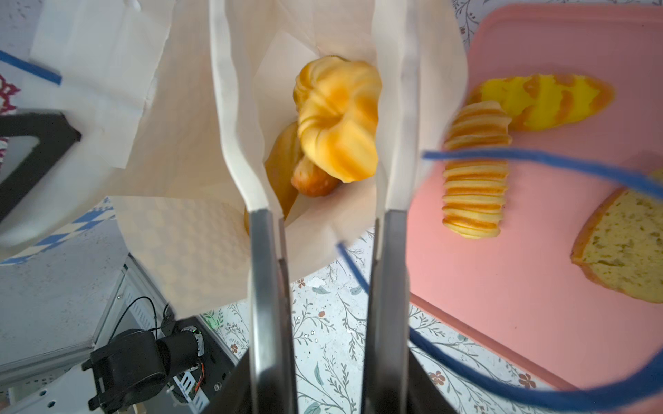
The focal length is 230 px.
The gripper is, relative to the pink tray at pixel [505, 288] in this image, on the left.
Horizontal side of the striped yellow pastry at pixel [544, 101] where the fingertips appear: left
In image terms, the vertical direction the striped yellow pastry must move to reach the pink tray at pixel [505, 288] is down.
